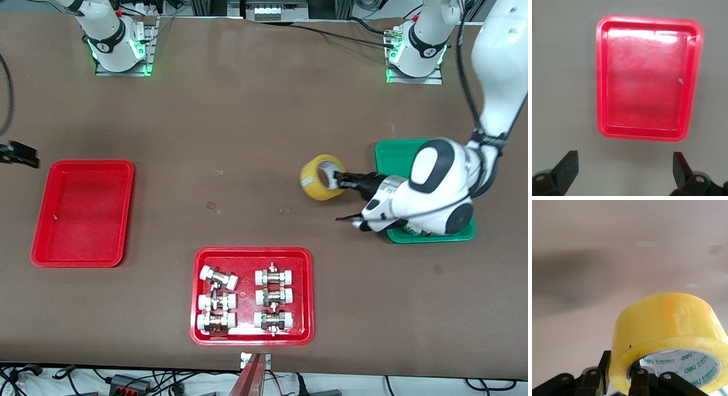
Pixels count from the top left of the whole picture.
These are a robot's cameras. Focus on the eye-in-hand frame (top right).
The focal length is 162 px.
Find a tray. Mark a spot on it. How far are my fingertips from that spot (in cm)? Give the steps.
Where the fingertips would meet: pixel (627, 155), depth ≈ 16.4 cm
Tray: pixel (648, 77), depth ≈ 45.6 cm
Forward = object depth - fingertip depth = 45.6 - 16.4 = 29.2 cm
Right of the fingertips ≈ 4.0 cm
Down from the fingertips ≈ -11.2 cm
Distance = √(forward² + right² + down²) = √(29.2² + 4.0² + (-11.2)²) = 31.5 cm
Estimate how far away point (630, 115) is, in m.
0.489
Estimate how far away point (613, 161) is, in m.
0.539
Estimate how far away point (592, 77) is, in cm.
46.4
